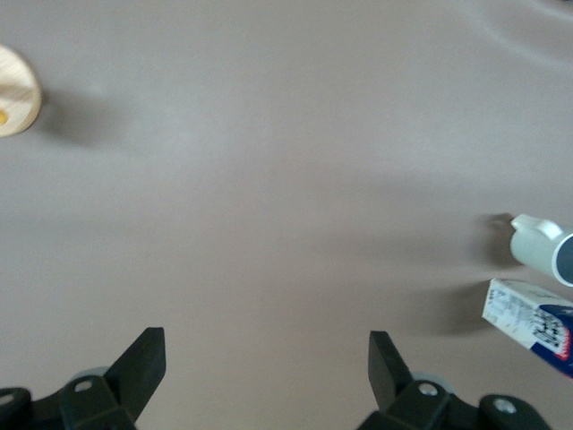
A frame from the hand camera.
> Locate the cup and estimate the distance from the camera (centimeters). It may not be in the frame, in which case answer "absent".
<541, 246>, 51.0 centimetres
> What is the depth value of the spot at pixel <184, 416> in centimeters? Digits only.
62.4
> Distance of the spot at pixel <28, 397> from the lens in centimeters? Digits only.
10.0
